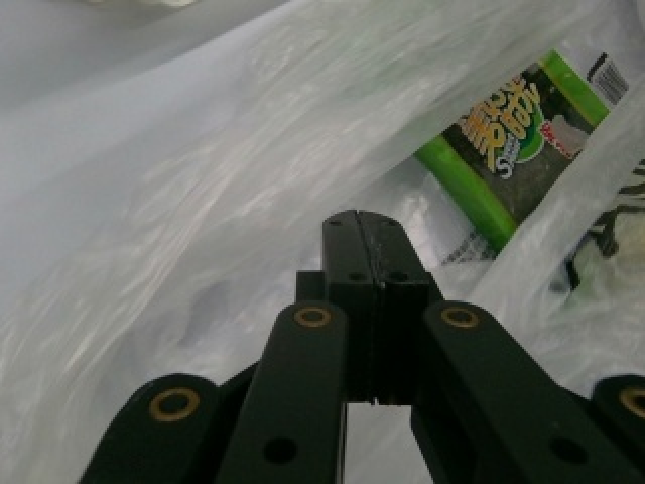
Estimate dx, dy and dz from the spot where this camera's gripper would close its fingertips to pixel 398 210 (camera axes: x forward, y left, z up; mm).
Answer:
(73, -24, 15)

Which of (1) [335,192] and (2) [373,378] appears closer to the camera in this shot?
(2) [373,378]

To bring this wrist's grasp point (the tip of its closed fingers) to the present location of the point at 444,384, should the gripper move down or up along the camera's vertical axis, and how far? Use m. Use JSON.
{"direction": "down", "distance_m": 0.020}

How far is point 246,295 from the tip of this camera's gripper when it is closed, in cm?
6.2

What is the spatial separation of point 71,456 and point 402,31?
21.3 cm

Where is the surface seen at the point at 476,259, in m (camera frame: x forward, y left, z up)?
(0.188, -0.066, -0.007)

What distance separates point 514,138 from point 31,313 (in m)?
0.20

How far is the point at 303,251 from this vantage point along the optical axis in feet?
0.56

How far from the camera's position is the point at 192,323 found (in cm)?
14.9

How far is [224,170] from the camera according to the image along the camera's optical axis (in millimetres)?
171

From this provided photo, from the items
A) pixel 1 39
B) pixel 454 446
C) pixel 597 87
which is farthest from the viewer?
pixel 597 87

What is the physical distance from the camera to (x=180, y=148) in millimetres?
170

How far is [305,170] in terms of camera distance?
0.581 ft

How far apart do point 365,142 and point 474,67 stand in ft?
0.23

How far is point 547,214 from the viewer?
7.38 inches

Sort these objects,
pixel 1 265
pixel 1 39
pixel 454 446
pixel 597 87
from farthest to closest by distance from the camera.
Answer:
1. pixel 597 87
2. pixel 1 39
3. pixel 1 265
4. pixel 454 446

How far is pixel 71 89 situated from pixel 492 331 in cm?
17.1

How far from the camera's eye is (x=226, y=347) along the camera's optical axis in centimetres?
14.9

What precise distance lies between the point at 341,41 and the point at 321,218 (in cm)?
8.9

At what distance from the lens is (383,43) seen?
0.675ft

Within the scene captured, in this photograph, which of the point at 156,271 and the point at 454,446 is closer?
the point at 454,446

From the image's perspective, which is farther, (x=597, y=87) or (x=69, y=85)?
(x=597, y=87)

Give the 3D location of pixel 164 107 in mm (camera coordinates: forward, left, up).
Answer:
(173, 63, 53)

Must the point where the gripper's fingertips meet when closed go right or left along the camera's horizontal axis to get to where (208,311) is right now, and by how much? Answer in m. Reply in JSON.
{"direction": "left", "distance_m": 0.048}

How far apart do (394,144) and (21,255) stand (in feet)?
0.48

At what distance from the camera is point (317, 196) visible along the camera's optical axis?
0.17 m

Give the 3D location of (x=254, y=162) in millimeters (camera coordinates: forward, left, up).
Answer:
(175, 27, 32)
